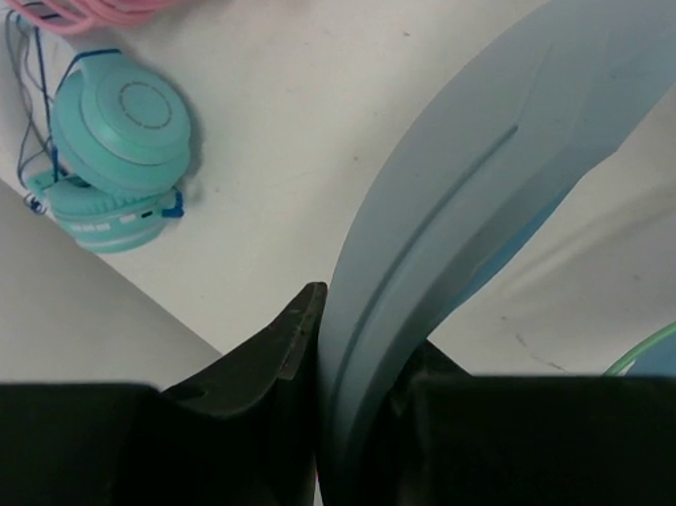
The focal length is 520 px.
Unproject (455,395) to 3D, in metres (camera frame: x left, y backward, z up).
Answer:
(-0.008, -0.034, -0.009)

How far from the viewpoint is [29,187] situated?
0.434 meters

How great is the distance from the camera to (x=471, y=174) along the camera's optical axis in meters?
0.076

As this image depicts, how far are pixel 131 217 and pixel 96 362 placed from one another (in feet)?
0.879

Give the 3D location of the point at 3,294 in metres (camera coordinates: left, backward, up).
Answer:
(0.344, -0.550, -0.043)

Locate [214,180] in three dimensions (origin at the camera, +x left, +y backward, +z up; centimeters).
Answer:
(9.4, -39.9, 5.5)

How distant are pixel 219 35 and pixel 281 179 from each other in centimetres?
10.2

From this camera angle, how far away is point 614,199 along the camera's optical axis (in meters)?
0.283

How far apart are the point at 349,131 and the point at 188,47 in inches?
4.73

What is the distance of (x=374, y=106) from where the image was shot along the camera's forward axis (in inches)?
12.23

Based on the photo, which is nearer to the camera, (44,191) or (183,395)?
(183,395)

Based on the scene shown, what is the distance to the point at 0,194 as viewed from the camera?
59.7 cm

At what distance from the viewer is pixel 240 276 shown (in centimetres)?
45.1

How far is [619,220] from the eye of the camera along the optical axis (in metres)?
0.289

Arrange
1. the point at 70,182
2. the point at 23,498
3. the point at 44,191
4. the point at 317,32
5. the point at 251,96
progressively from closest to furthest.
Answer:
the point at 23,498 → the point at 317,32 → the point at 251,96 → the point at 70,182 → the point at 44,191

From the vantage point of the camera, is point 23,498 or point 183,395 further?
point 183,395

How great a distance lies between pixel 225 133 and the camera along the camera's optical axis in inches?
14.49

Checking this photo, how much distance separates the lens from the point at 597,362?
1.154 ft

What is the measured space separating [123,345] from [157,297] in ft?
0.349

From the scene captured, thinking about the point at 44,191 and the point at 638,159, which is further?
the point at 44,191

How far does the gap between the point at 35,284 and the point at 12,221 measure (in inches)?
3.13

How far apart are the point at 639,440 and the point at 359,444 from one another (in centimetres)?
6.3

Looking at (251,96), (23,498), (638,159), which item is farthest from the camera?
(251,96)
